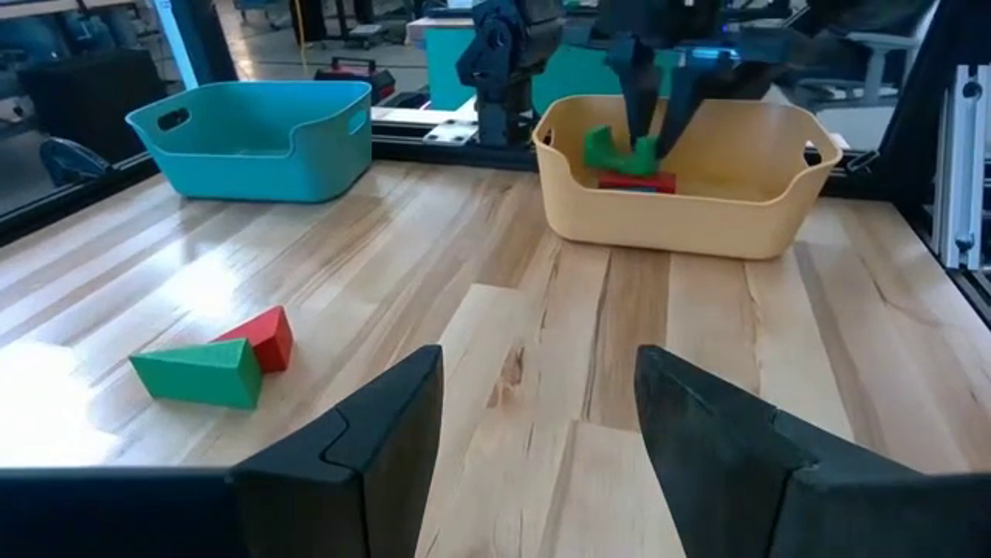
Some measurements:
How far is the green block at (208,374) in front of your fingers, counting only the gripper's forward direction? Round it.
Still 0.13 meters.
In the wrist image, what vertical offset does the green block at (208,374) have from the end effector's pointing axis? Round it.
Should be 0.08 meters down.
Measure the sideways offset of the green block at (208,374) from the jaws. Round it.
0.16 meters left, approximately.
